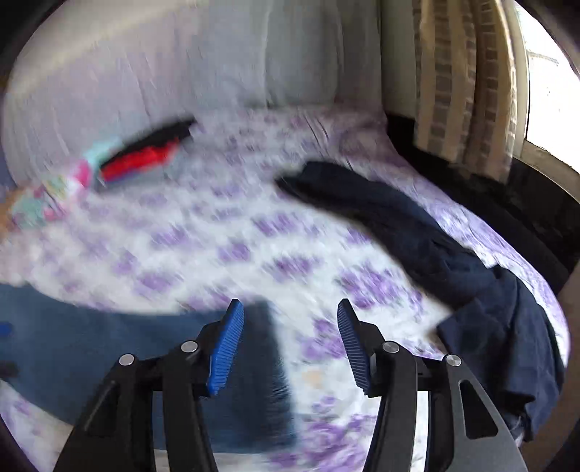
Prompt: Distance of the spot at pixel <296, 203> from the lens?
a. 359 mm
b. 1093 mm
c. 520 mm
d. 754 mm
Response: a

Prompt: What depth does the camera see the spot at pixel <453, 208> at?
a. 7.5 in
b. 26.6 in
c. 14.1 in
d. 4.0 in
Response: c

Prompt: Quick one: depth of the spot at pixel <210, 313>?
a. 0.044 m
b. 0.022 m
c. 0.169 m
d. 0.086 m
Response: c

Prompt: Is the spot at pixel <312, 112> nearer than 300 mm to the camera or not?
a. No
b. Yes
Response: a

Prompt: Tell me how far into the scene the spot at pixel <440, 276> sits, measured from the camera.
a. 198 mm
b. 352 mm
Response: a

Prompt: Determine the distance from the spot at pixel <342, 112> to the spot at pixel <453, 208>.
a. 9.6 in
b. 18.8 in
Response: b

